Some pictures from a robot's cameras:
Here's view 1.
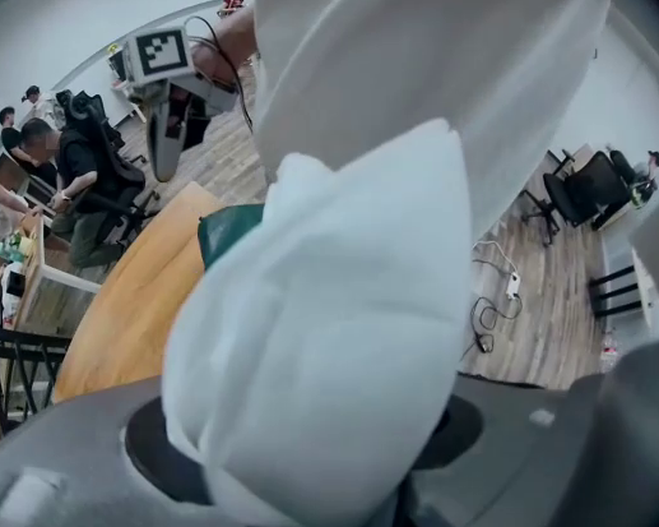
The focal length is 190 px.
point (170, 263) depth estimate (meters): 0.39
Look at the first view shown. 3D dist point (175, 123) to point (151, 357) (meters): 0.47
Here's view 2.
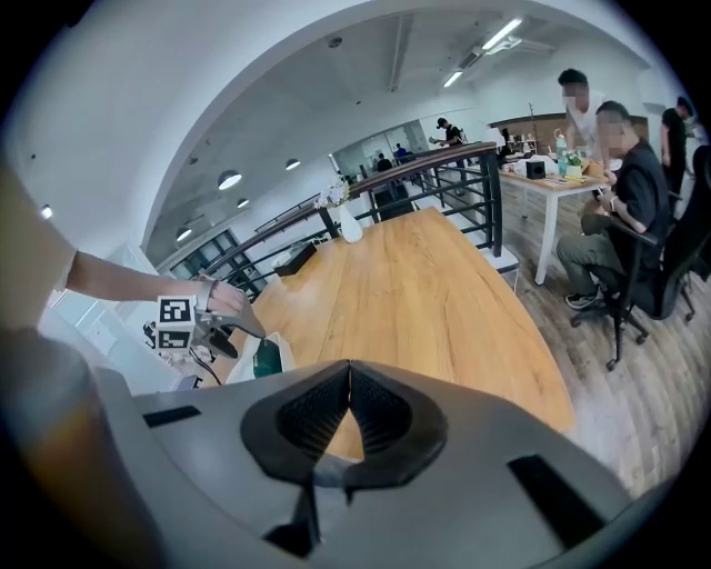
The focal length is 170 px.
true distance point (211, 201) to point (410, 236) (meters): 6.85
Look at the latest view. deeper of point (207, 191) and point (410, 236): point (207, 191)
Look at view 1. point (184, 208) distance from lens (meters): 0.45
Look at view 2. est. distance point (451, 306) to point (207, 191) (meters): 6.76
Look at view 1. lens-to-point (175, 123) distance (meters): 0.16
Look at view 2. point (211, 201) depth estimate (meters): 4.45
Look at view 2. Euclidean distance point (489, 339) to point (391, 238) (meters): 0.57
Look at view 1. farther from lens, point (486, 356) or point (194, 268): point (486, 356)
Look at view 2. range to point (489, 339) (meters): 0.24
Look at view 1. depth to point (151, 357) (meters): 0.31
